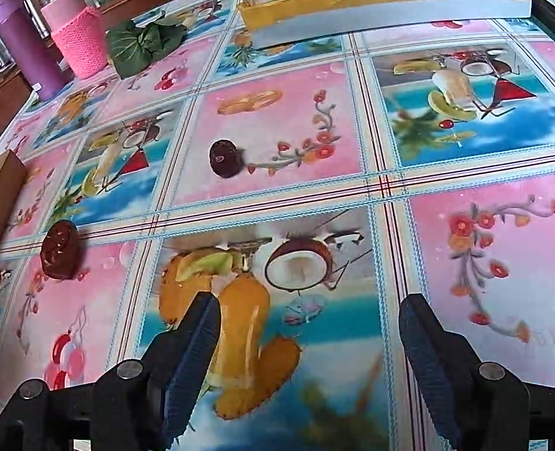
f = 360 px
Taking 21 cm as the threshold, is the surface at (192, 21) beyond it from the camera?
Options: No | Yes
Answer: Yes
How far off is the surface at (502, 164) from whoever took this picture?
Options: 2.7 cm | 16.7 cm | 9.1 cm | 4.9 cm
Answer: 16.7 cm
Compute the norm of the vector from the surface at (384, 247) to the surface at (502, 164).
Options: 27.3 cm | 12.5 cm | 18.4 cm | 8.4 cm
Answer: 8.4 cm
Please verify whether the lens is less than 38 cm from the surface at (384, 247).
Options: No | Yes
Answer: Yes
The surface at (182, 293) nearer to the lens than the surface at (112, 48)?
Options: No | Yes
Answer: Yes
